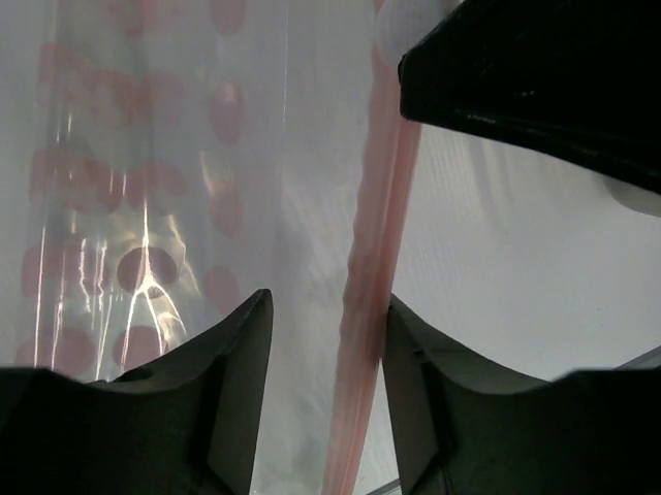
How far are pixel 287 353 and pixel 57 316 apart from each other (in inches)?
4.41

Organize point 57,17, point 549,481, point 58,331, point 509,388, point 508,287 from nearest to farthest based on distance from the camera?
point 549,481, point 509,388, point 57,17, point 58,331, point 508,287

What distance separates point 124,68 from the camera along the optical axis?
6.93 inches

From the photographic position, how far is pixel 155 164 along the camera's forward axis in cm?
18.6

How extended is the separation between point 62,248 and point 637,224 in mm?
338

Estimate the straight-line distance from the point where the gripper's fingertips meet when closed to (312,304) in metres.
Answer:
0.070

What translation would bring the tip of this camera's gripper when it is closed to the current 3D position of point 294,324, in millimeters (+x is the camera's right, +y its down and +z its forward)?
(-18, 20, 68)

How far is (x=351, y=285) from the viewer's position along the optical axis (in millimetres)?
221

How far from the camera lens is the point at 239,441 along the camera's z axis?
9.6 cm

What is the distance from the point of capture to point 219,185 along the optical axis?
19.5 centimetres

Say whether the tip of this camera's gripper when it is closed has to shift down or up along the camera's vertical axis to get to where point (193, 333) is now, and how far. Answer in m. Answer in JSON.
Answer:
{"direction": "down", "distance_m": 0.023}

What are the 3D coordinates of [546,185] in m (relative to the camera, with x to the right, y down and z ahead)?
(0.130, -0.040, 0.242)

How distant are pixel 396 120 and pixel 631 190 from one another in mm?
160

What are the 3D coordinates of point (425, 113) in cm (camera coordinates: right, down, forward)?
(1.9, -2.9, 8.3)

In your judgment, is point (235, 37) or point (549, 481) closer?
point (549, 481)

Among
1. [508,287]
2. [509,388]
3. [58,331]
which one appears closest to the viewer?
[509,388]

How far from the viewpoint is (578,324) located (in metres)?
0.268

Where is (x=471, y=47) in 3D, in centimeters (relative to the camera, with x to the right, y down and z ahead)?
(2.5, -3.6, 7.1)

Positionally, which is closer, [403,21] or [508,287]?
[403,21]

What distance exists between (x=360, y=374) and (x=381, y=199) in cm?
9.9

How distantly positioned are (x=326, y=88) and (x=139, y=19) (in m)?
0.088

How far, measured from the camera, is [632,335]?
0.926 ft

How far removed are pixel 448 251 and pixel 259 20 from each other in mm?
155

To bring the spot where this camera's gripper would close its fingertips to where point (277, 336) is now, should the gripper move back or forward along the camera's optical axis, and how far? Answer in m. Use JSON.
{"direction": "forward", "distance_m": 0.066}

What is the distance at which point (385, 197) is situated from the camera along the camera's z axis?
0.216 meters

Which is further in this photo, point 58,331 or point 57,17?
point 58,331

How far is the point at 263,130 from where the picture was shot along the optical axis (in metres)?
0.196
